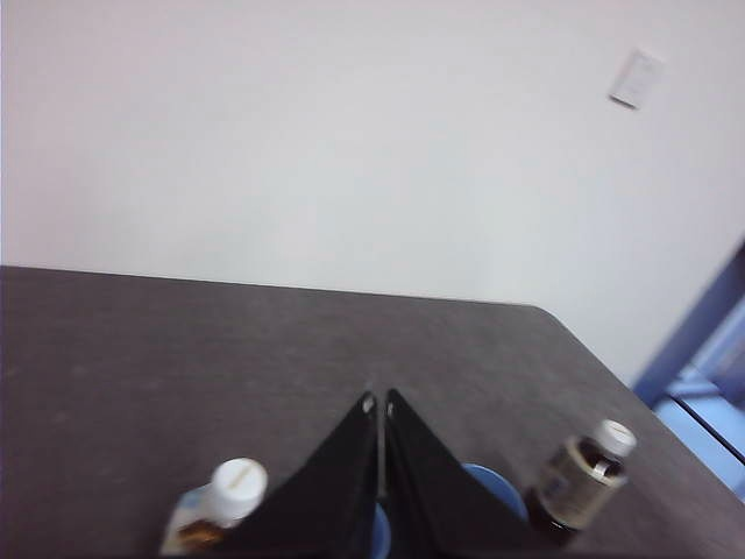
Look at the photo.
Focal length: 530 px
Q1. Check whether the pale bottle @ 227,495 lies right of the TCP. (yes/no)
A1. no

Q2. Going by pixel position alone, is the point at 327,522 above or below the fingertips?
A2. below

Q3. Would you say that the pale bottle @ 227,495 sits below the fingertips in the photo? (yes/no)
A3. yes

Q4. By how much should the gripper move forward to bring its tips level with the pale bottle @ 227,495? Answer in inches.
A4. 5.6 in

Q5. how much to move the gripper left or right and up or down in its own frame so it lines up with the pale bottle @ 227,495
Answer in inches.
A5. 3.6 in left and 6.1 in down

